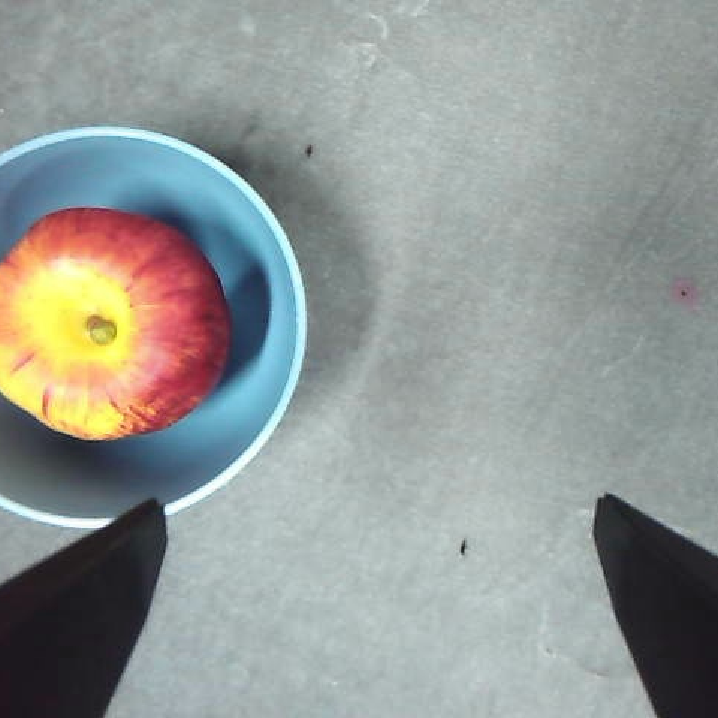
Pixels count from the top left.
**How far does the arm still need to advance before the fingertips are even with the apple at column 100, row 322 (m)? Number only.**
0.081

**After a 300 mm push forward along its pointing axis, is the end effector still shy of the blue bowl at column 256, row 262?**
No

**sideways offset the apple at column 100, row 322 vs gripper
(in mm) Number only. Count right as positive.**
-81

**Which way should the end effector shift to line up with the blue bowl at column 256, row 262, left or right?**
left

